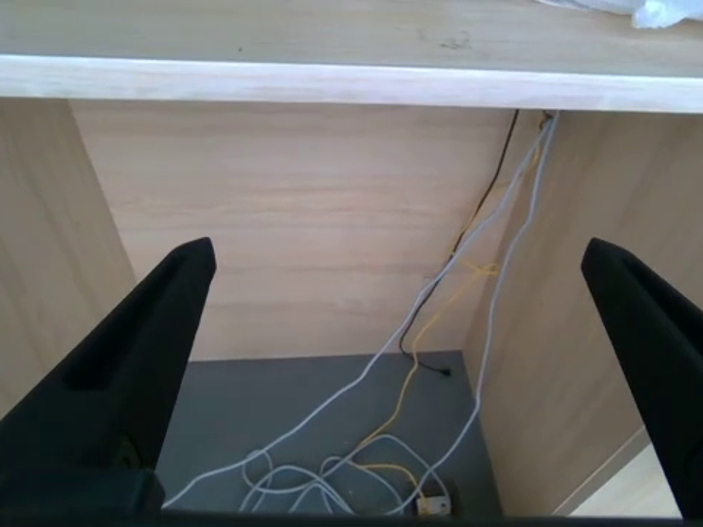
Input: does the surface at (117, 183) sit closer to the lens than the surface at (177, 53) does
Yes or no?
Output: no
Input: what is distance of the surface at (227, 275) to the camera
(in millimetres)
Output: 1003 millimeters
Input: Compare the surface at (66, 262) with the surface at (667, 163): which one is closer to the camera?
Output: the surface at (667, 163)
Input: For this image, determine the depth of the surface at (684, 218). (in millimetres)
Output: 517 millimeters
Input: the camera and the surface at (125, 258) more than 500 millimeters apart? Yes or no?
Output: yes
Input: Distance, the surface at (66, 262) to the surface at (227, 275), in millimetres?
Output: 333 millimeters
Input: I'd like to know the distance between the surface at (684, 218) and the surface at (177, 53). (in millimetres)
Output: 534 millimeters
